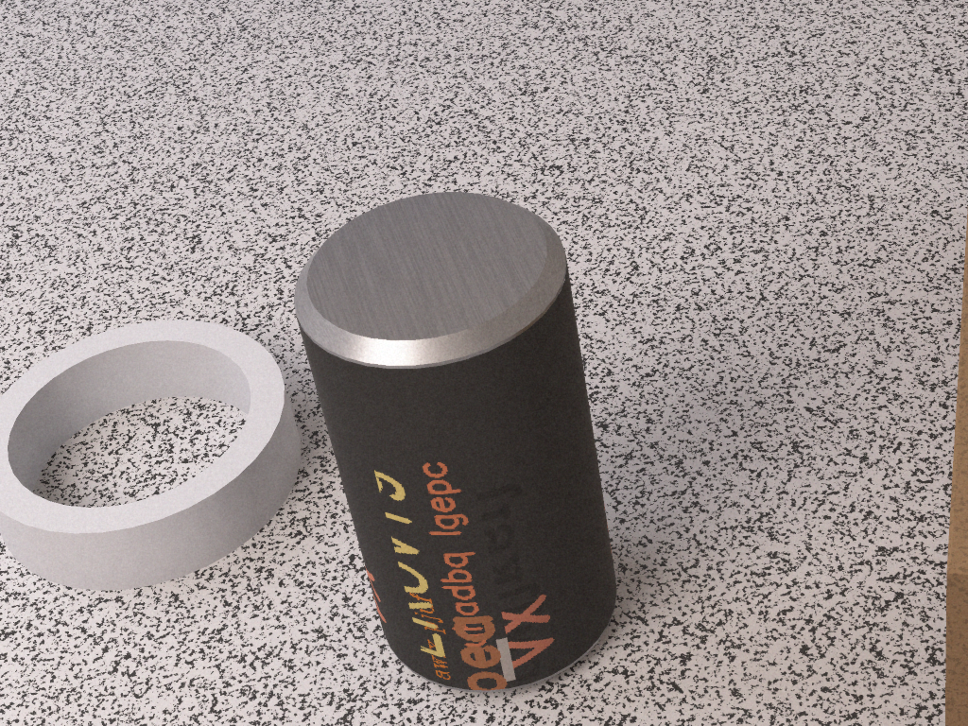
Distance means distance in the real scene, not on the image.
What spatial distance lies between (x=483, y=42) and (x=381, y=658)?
329 millimetres

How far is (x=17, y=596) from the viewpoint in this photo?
0.553 meters

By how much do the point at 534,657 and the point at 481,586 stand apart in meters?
0.032

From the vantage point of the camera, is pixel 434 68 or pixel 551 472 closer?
pixel 551 472

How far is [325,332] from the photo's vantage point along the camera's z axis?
430 millimetres

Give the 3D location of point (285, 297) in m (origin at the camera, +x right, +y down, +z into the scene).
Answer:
(-0.069, -0.023, 0.647)

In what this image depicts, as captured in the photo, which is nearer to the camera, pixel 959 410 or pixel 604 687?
pixel 959 410

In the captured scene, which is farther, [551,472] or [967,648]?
[551,472]

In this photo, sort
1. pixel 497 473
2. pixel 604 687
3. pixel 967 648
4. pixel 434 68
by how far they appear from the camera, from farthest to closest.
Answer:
1. pixel 434 68
2. pixel 604 687
3. pixel 497 473
4. pixel 967 648

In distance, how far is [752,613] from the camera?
0.504m

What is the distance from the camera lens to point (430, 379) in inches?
16.62

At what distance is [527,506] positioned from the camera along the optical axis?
45.3cm

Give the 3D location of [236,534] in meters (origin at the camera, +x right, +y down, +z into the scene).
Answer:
(-0.073, 0.051, 0.552)

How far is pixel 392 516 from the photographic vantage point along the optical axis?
45.7 cm

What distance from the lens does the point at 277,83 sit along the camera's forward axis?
0.761 metres

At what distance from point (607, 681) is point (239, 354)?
0.168 metres

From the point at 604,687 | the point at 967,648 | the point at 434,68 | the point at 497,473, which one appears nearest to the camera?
the point at 967,648

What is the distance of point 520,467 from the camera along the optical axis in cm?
44.5

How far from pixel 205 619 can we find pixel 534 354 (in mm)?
157

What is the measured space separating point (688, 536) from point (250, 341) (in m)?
0.157

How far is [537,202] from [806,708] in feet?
0.816

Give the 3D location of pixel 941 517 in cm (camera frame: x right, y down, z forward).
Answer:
(12.8, 4.3, 52.1)

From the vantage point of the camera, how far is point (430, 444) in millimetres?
435
